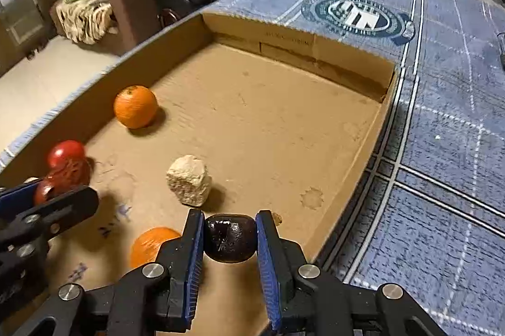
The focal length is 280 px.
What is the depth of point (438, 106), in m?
0.193
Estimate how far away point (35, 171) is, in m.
0.192
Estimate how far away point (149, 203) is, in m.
0.174
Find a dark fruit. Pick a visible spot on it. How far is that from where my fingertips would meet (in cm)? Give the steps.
Where the fingertips would meet: at (229, 221), depth ≈ 12.9 cm
Dark fruit: at (230, 236), depth ≈ 11.1 cm
Forward = object depth - fingertip depth = 11.1 - 12.9 = -1.8 cm
Right of the fingertips ≈ 0.0 cm
Down from the fingertips ≈ 0.1 cm
Total distance = √(forward² + right² + down²) = √((-1.8)² + 0.0² + 0.1²) = 1.8 cm
